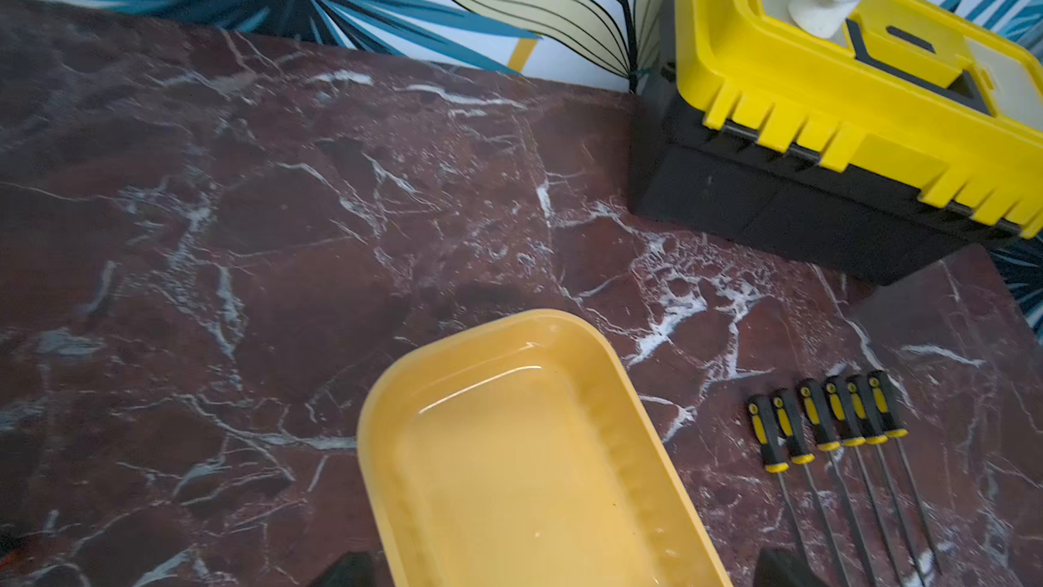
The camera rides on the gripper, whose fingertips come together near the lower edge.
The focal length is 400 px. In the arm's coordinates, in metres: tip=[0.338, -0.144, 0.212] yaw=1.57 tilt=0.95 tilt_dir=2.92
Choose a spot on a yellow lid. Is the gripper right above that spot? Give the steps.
Yellow lid: pixel (913, 97)
Spot straight below the gripper: (476, 555)
Gap right in the picture ≈ 0.260 m
Gap up in the picture ≈ 0.269 m
Picture right, in the arm's axes = (cos(yaw), sin(yaw)) = (cos(1.57), sin(1.57)) = (0.001, 1.000)
Picture up, in the arm's axes = (-sin(yaw), cos(yaw)) = (-1.000, 0.001)
Move = gap right * picture right + gap up * picture up = 0.260 * (0.001, 1.000) + 0.269 * (-1.000, 0.001) = (-0.269, 0.260) m
Target = tip + move = (0.338, -0.144) + (-0.269, 0.260) = (0.069, 0.116) m
Distance to move = sqrt((-0.269)^2 + 0.260^2) = 0.374 m
Lined up (within 0.02 m)? 0.374 >= 0.02, so no
